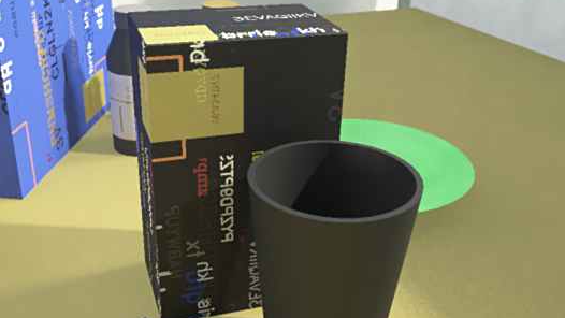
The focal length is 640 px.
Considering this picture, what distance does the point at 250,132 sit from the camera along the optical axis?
1.045ft

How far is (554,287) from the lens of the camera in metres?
0.397

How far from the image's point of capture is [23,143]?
0.462m

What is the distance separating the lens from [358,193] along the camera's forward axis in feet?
1.066

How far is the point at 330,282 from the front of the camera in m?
0.269

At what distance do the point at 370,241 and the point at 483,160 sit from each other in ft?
1.075

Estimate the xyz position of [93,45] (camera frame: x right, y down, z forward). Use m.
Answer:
(-0.171, -0.103, 0.578)

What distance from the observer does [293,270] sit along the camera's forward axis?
0.892ft

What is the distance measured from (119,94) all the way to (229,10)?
202mm

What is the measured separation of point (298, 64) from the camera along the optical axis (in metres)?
0.311

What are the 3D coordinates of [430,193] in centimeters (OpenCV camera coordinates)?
(11.1, 2.6, 48.3)

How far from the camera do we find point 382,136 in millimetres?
556
